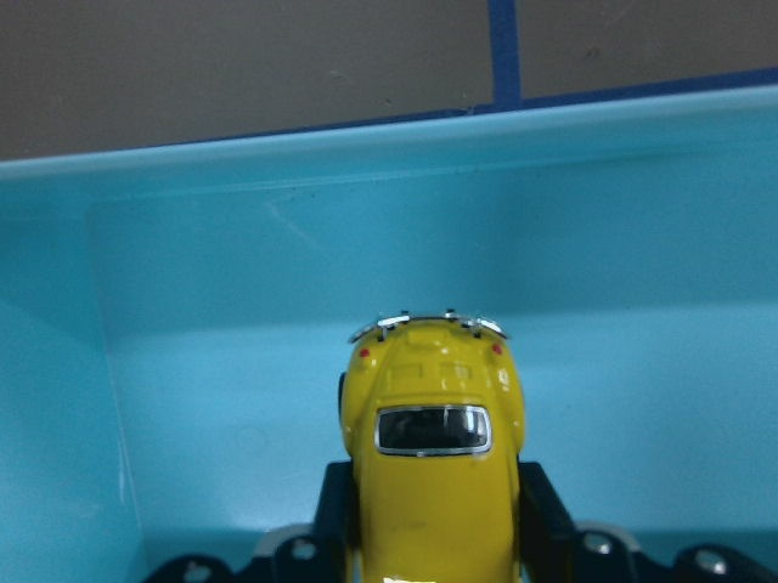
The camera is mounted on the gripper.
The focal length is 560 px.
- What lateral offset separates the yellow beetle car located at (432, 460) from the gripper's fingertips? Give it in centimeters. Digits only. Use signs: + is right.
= -0.3
